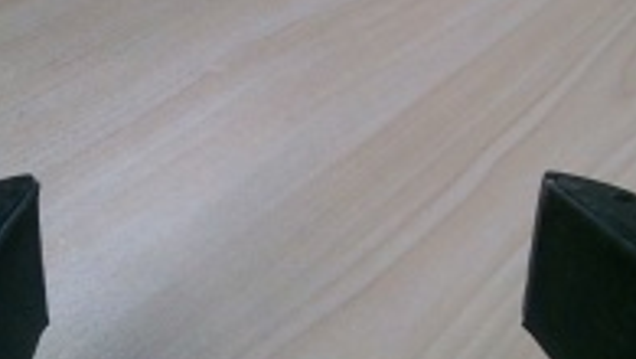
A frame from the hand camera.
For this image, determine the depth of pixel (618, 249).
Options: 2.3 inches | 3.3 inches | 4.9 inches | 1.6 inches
3.3 inches
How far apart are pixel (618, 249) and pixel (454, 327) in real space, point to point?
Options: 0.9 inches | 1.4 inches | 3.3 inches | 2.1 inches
3.3 inches
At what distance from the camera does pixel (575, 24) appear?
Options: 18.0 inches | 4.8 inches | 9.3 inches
9.3 inches
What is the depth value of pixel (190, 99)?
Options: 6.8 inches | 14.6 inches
6.8 inches
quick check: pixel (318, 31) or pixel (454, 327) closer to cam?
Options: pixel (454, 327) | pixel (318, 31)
pixel (454, 327)
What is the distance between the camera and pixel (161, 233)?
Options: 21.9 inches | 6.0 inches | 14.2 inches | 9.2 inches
6.0 inches
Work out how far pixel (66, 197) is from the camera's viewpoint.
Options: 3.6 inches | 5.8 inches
5.8 inches
